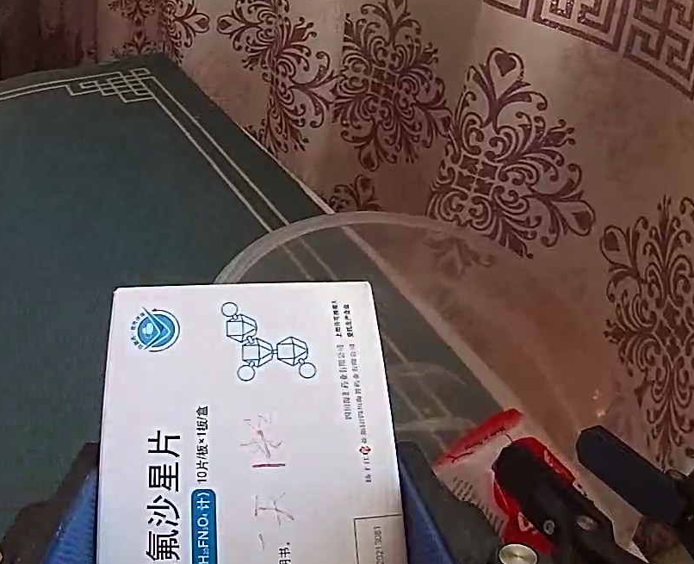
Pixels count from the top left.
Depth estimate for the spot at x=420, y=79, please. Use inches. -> 14.1
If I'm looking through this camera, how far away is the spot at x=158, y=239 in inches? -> 11.6
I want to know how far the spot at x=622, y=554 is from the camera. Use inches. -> 5.1
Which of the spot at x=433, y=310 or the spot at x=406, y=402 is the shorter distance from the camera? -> spot at x=406, y=402
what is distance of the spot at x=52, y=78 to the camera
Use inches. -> 16.5
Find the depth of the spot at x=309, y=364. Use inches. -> 4.5
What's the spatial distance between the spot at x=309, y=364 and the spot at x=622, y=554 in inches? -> 4.5
